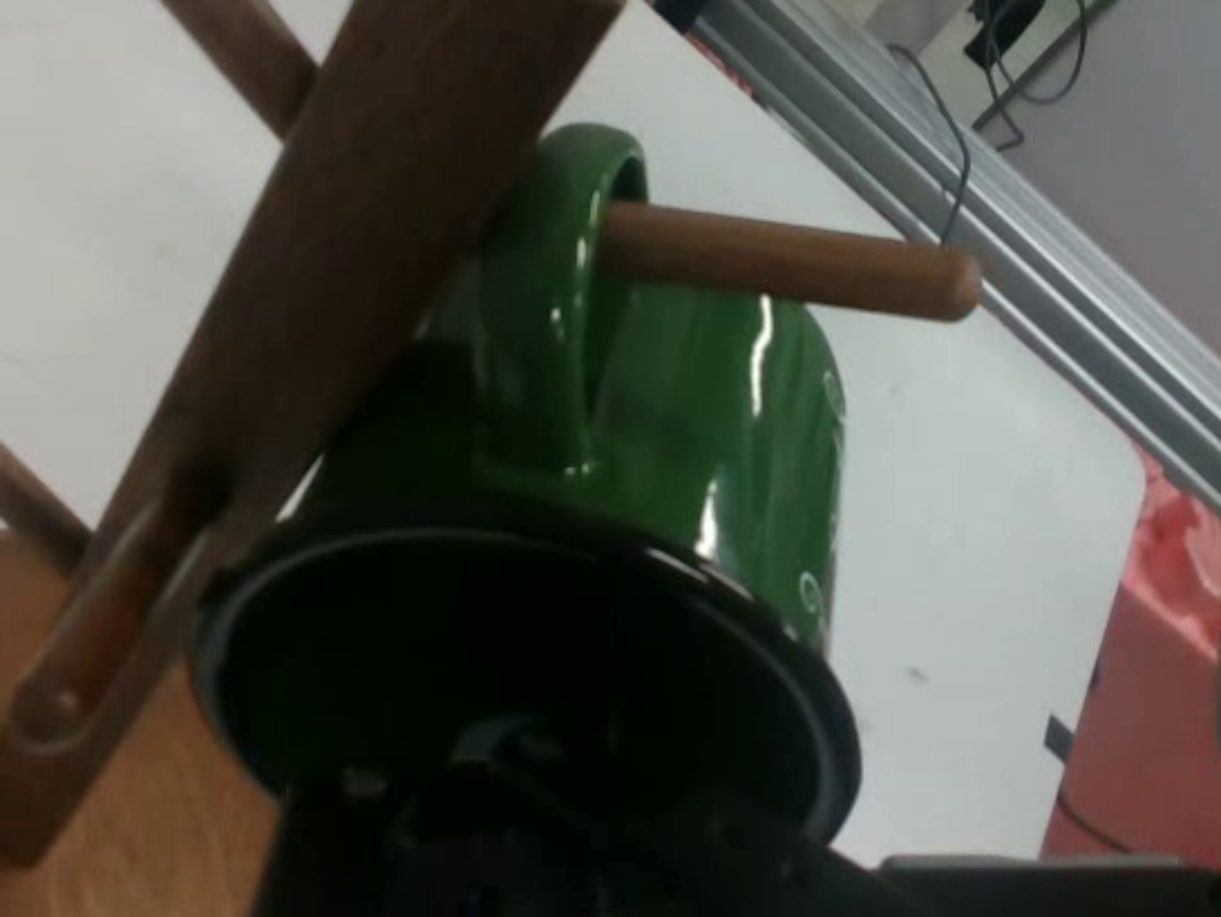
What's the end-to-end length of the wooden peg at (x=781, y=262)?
0.045 m
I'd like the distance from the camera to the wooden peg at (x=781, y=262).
0.160 m
